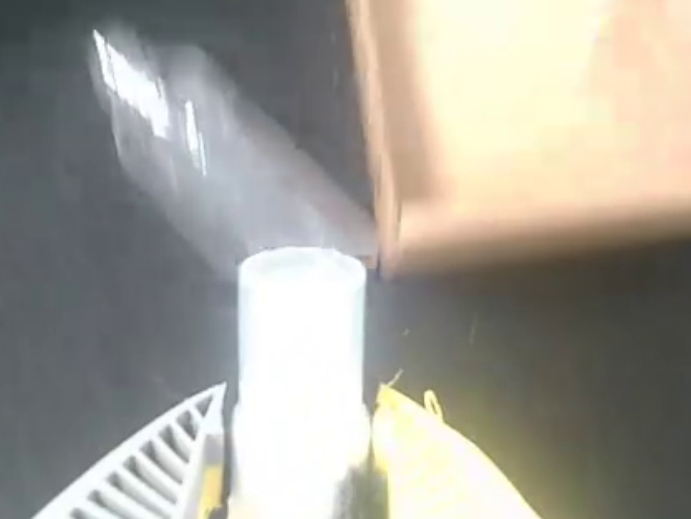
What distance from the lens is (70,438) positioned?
0.263 meters

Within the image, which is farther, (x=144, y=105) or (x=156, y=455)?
(x=144, y=105)

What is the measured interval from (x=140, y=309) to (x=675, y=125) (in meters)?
0.205

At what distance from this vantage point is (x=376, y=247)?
0.269 metres

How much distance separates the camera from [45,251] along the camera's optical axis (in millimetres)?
273

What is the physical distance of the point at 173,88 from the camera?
11.09 inches

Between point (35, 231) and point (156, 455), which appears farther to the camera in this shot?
point (35, 231)

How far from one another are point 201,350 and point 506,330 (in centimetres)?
11.0

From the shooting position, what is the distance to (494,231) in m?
0.229

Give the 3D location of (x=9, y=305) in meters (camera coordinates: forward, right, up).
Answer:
(0.270, -0.122, -0.017)

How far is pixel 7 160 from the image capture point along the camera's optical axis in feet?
0.912

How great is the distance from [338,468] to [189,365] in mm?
159

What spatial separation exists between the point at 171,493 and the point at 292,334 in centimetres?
2.8

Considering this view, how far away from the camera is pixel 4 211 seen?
0.903ft

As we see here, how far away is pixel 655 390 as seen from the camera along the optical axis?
0.879 ft

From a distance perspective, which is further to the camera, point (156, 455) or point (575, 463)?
point (575, 463)

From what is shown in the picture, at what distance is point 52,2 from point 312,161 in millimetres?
115

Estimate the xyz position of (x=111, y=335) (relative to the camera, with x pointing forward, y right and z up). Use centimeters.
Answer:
(26.9, -8.4, -2.7)

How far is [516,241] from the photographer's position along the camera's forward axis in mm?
245

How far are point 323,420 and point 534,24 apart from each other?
0.704 ft

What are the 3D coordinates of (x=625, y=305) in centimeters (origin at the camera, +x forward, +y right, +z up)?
(27.3, 10.0, -1.7)
